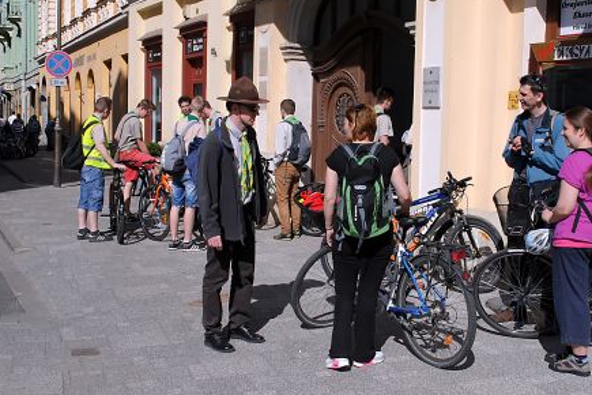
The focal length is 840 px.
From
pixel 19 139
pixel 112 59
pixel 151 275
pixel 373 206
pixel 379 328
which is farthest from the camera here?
pixel 19 139

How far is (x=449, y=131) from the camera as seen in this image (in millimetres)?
8897

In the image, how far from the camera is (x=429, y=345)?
5.81 metres

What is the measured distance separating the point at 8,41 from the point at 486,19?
59343mm

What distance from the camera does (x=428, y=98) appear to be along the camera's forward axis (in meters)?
9.16

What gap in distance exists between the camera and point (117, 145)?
1154 cm

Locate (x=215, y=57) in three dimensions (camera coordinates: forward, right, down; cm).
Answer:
(1642, -155, -271)

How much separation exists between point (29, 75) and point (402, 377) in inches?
1958

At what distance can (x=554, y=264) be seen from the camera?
553cm

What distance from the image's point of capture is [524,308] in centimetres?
643

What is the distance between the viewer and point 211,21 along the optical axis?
16571 millimetres

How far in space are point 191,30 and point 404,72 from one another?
742cm

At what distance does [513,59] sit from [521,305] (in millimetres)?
3351

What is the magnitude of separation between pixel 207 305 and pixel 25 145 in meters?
29.1

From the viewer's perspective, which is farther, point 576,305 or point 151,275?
point 151,275

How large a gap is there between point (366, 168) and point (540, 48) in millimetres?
3955

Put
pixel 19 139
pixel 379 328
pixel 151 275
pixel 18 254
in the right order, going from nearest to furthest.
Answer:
pixel 379 328 < pixel 151 275 < pixel 18 254 < pixel 19 139

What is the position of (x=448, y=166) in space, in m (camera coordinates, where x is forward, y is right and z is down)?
(8.92, 1.63, -0.33)

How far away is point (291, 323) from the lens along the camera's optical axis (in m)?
6.81

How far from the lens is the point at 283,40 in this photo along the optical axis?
13.6 metres

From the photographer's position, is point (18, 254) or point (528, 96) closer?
point (528, 96)

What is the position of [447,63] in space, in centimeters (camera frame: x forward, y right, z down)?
(887, 161, -143)

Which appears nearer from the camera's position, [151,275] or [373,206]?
[373,206]
